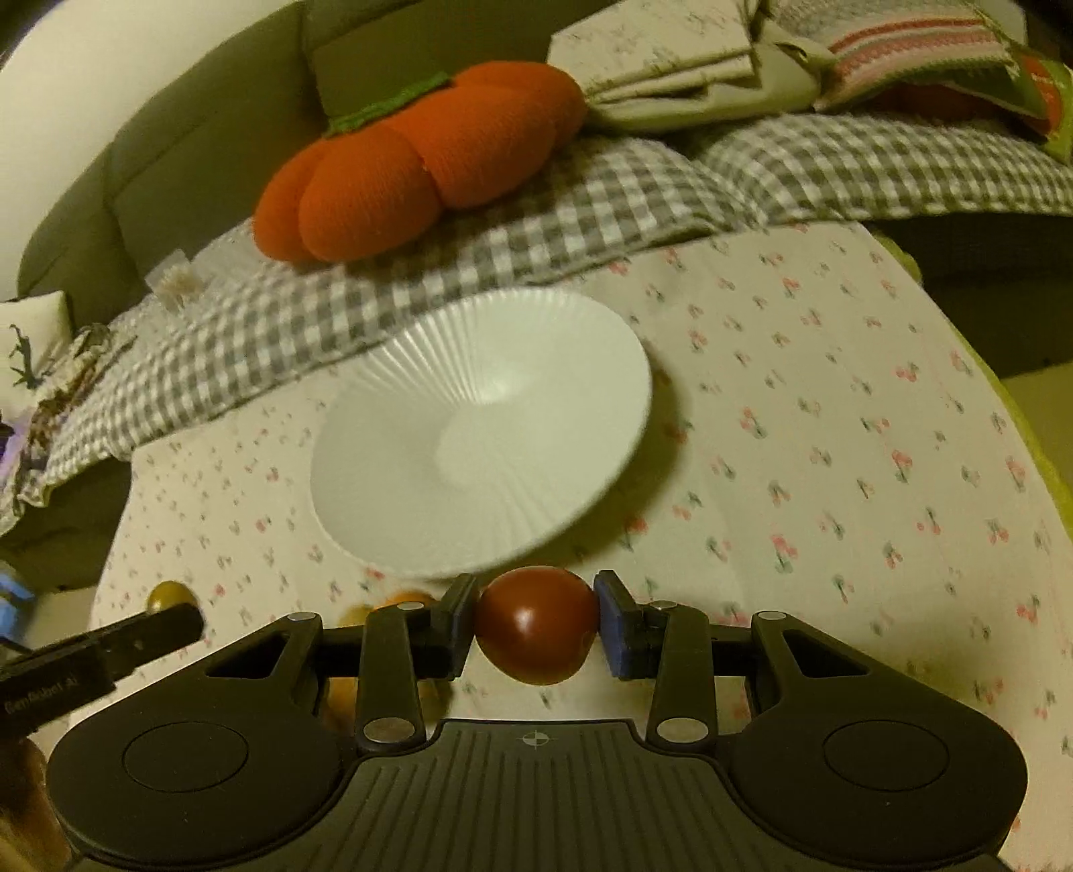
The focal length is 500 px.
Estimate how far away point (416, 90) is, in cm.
38.2
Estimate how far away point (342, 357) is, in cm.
41.8
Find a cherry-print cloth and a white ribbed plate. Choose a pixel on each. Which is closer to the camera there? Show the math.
Cherry-print cloth: pixel (829, 464), depth ≈ 23.2 cm
White ribbed plate: pixel (475, 434), depth ≈ 31.9 cm
Depths: 23.2 < 31.9
Closer: cherry-print cloth
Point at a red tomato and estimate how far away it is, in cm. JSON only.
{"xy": [538, 616], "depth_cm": 11.6}
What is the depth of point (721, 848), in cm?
3.6
